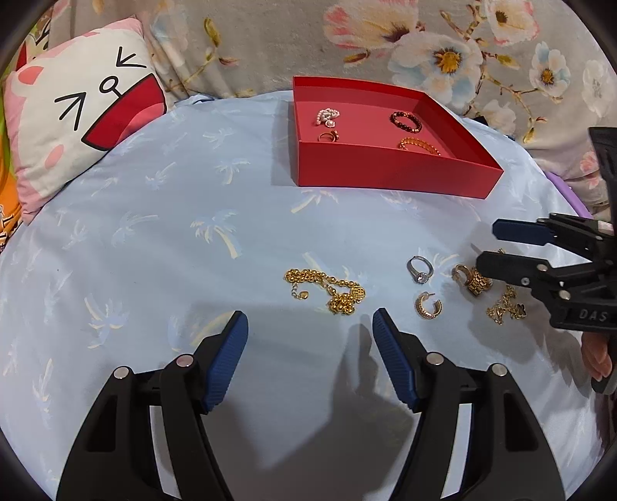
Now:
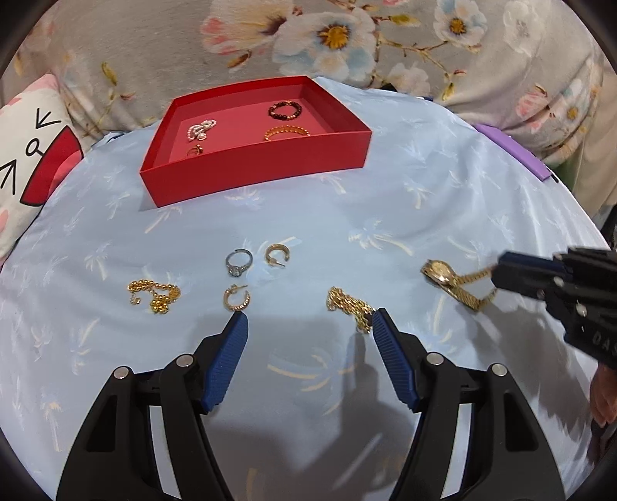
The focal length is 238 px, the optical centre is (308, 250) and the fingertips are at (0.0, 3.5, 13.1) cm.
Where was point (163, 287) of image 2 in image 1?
[341, 283]
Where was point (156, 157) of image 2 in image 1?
[298, 131]
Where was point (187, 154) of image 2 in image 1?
[320, 137]
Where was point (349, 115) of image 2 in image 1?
[479, 148]
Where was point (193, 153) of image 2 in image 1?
[326, 138]
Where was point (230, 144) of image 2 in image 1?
[366, 141]
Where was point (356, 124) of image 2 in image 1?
[486, 159]
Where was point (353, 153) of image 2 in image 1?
[480, 185]
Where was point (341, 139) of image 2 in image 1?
[473, 169]
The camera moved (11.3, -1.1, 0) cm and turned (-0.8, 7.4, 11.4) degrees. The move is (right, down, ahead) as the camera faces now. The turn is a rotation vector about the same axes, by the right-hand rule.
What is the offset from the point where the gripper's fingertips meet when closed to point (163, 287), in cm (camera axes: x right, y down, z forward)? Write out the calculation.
Match in image 1: (341, 283)
Lens distortion: too large to triangulate
Depth by eye ≈ 15.1 cm
Right of the camera ≈ -10.8 cm
Down from the camera ≈ 2.8 cm
From the fingertips = (right, down, depth) − fingertips = (-10.8, 2.8, 15.1) − (0.0, 3.5, 13.1) = (-10.8, -0.7, 2.0) cm
Would closing now pinch that exact spot? no
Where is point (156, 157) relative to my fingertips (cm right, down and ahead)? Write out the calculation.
Match in image 1: (298, 131)
Lens distortion: too large to triangulate
Depth by eye ≈ 21.9 cm
Right of the camera ≈ -17.6 cm
Down from the camera ≈ -10.7 cm
From the fingertips = (right, down, depth) − fingertips = (-17.6, -10.7, 21.9) − (0.0, 3.5, 13.1) = (-17.6, -14.2, 8.8) cm
Would closing now pinch that exact spot? no
